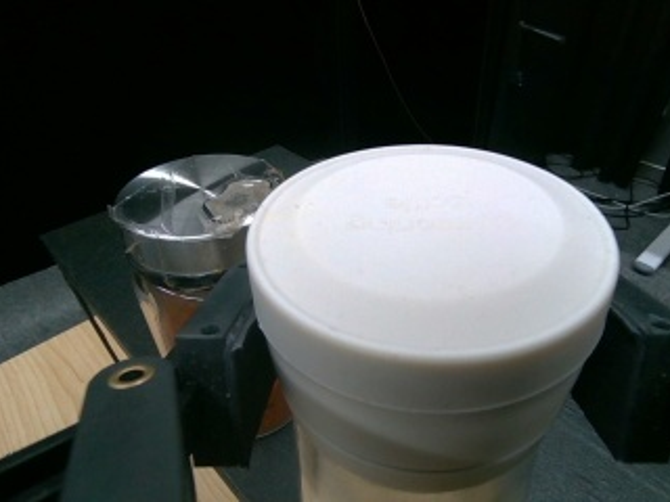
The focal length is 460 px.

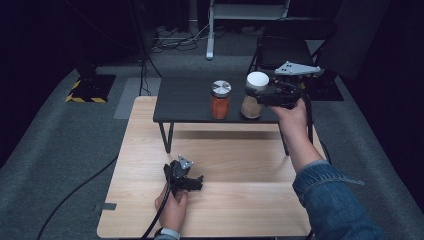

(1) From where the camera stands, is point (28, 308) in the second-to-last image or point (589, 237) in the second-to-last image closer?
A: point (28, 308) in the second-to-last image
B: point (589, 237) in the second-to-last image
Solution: B
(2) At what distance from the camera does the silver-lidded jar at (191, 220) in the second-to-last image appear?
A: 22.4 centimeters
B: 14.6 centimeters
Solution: A
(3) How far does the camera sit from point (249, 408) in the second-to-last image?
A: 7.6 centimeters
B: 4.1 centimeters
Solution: A
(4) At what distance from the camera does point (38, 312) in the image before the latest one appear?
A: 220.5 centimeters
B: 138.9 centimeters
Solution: B
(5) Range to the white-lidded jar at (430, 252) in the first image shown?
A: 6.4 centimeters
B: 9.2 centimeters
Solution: A
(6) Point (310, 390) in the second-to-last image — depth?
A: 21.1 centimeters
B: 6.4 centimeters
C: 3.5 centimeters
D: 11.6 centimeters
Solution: B
